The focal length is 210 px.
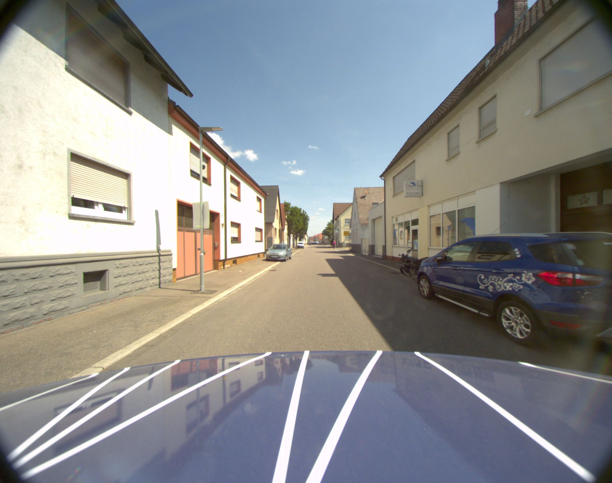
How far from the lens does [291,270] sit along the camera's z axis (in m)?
12.8

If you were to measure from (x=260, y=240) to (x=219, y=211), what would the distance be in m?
9.29

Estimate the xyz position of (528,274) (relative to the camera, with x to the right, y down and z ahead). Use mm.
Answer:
(3138, 428, 3049)

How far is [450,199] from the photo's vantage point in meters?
9.39

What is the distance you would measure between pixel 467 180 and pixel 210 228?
39.5 feet

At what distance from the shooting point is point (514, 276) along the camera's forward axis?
321 cm

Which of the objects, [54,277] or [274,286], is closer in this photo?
[54,277]

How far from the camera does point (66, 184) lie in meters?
4.61

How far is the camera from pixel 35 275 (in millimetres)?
3948

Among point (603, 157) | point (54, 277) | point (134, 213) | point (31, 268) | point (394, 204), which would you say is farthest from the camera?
point (394, 204)

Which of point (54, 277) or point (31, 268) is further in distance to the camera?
point (54, 277)

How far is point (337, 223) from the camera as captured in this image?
2403 inches

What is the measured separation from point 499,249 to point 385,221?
1450 cm

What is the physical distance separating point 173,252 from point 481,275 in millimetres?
8979

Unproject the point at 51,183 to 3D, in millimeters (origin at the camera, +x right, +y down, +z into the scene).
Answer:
(-5085, -1193, 4271)

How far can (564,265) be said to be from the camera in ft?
8.90

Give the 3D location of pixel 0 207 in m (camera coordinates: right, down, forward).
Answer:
(-5.12, -0.61, 3.59)

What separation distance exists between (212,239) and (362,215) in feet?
68.8

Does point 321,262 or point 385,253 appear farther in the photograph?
point 385,253

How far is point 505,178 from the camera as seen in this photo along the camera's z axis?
673 cm

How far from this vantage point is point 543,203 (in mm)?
6880

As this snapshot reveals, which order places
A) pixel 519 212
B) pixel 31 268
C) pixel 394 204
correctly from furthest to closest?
pixel 394 204 > pixel 519 212 > pixel 31 268

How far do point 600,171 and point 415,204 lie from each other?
22.9 ft
